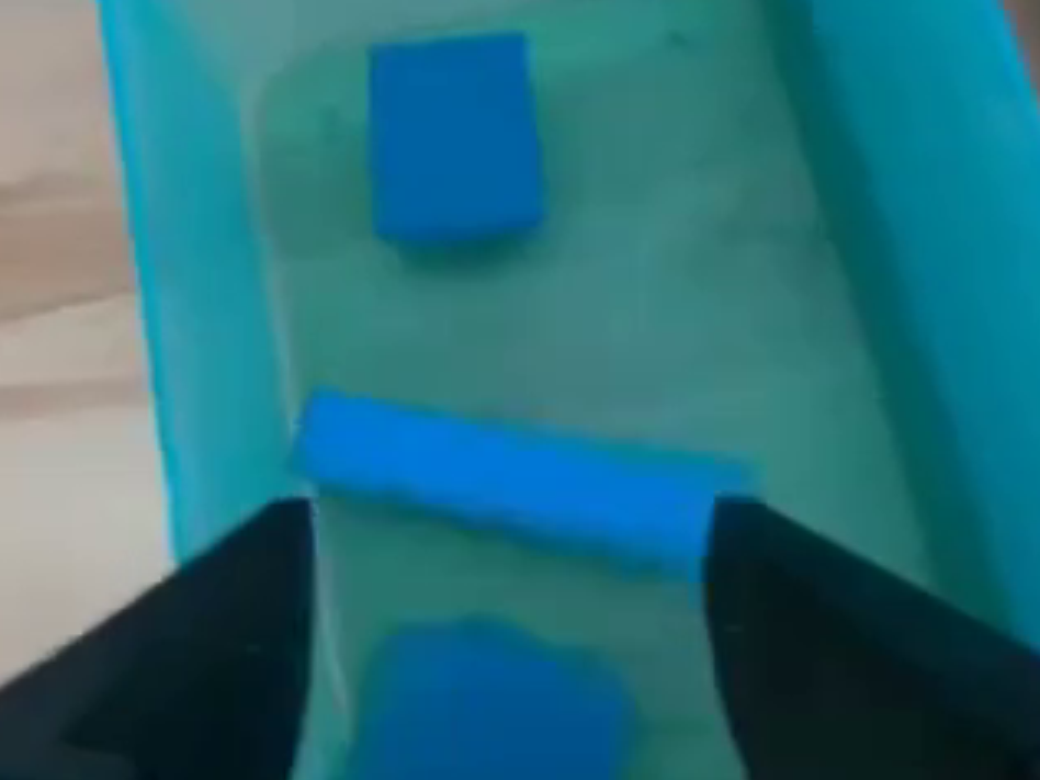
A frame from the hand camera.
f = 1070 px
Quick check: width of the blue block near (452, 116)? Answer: 33 millimeters.
